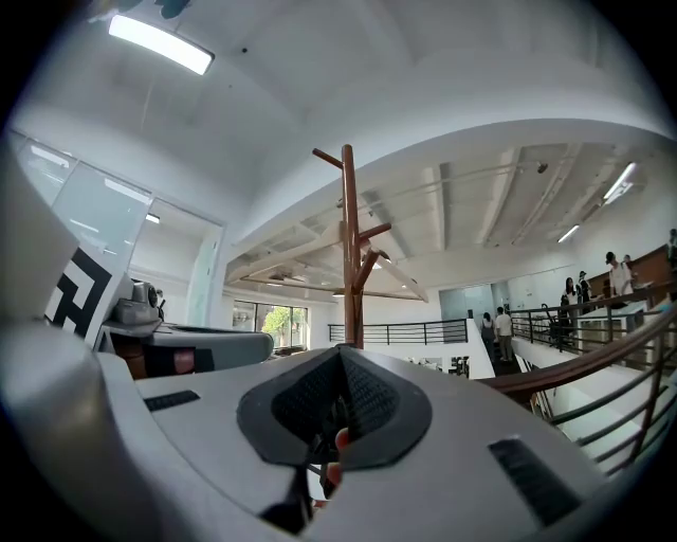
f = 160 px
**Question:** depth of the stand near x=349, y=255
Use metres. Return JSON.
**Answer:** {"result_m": 0.302}

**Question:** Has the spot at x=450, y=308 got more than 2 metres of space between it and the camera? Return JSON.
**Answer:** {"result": true}

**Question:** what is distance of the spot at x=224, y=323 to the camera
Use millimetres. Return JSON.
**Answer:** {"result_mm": 4333}

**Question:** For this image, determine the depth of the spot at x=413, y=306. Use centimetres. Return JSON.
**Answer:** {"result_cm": 558.7}

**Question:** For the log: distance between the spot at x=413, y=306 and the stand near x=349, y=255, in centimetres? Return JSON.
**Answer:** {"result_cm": 611.0}

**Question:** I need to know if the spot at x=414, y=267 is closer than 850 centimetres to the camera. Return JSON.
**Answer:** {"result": true}

